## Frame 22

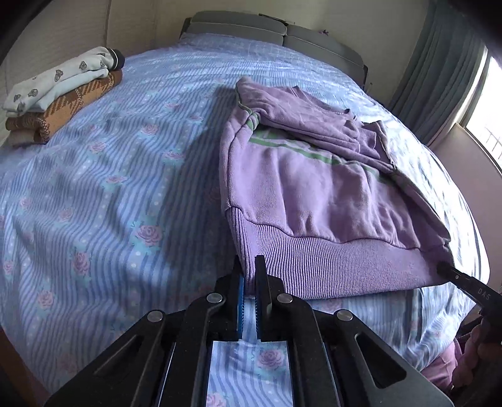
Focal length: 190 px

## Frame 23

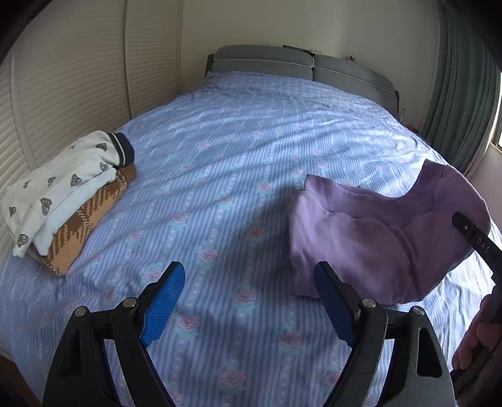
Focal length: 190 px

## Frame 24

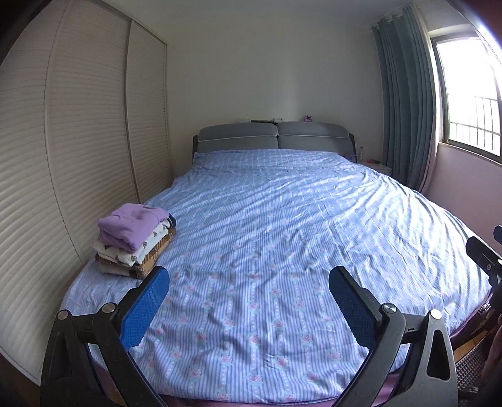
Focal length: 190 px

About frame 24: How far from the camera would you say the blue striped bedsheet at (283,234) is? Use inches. About 24.0 inches.
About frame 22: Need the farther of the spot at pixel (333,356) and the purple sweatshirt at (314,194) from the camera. The purple sweatshirt at (314,194).
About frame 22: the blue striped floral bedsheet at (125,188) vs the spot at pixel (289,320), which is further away The blue striped floral bedsheet at (125,188).
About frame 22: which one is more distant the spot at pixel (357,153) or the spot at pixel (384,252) The spot at pixel (357,153).
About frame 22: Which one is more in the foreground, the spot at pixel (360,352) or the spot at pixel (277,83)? The spot at pixel (360,352).
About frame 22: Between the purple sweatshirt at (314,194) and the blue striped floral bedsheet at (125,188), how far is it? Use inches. About 7.0 inches.
